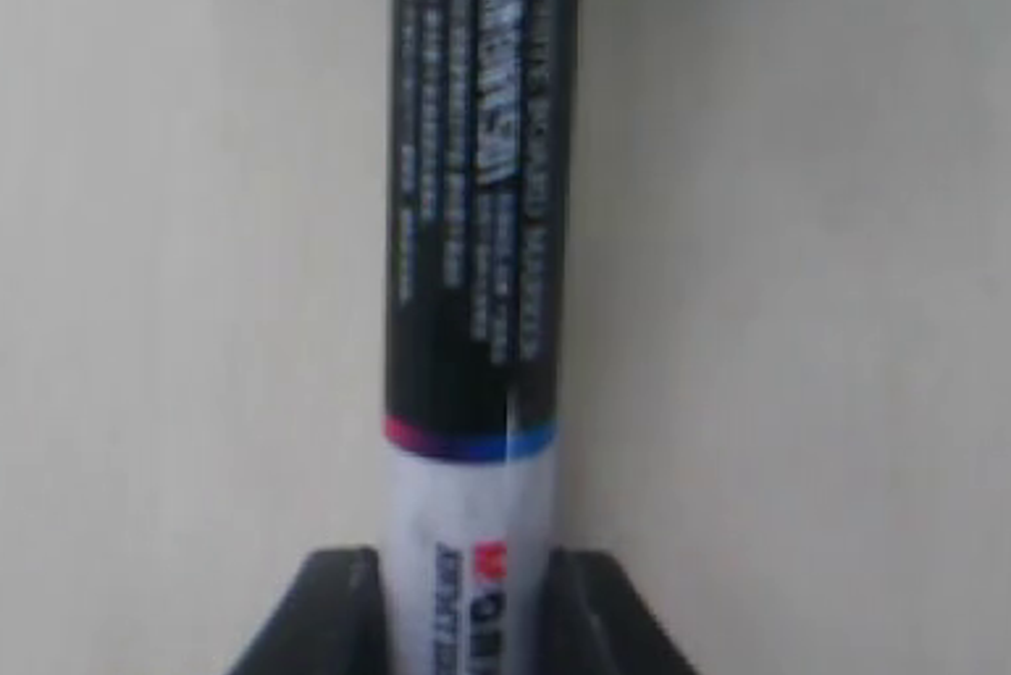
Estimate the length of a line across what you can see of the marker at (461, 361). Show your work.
Real size ≈ 1.3 cm
Endpoints: (387, 360), (555, 363)
Size in the image = sqrt((555 - 387)^2 + (363 - 360)^2) = 168 px
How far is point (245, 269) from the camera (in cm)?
13.5
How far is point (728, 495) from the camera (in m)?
0.12
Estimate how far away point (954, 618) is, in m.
0.11
